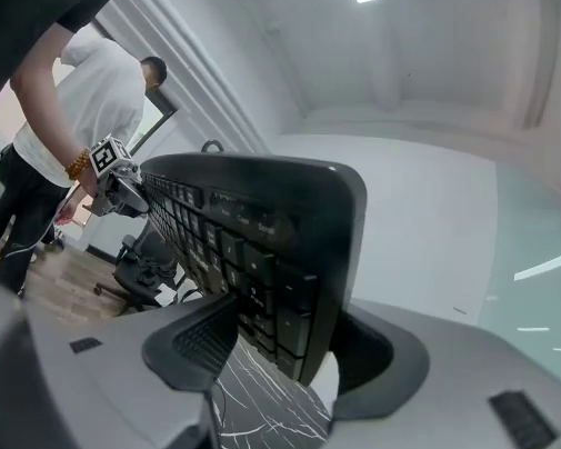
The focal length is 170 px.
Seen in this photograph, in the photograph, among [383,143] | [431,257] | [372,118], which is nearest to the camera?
[431,257]

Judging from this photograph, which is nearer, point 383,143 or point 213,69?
point 213,69

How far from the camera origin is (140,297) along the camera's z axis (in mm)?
963

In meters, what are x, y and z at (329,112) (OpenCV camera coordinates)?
(0.724, -1.635, 2.127)

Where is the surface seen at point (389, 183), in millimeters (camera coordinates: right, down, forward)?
(778, -282, 1058)

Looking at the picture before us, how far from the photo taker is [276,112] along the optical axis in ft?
6.795

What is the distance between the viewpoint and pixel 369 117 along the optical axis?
1704mm

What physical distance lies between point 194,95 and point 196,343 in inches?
79.33

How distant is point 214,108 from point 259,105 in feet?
2.271

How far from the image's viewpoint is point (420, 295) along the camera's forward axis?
2.229 ft

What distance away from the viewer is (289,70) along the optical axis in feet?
6.195

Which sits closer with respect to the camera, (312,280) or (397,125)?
(312,280)

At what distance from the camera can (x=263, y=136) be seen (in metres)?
1.583

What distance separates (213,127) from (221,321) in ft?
6.782

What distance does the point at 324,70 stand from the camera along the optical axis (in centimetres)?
170.2

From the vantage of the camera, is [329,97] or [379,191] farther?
[329,97]

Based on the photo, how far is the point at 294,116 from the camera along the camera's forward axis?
91.17 inches

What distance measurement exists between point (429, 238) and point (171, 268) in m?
2.034

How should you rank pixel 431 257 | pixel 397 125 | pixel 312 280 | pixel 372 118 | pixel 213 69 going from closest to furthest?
1. pixel 312 280
2. pixel 431 257
3. pixel 213 69
4. pixel 397 125
5. pixel 372 118

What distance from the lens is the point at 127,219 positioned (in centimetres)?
134.2

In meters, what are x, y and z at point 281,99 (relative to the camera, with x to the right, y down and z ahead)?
(0.018, -1.793, 2.058)

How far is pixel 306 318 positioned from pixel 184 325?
0.190ft

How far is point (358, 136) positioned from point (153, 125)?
216.4 cm
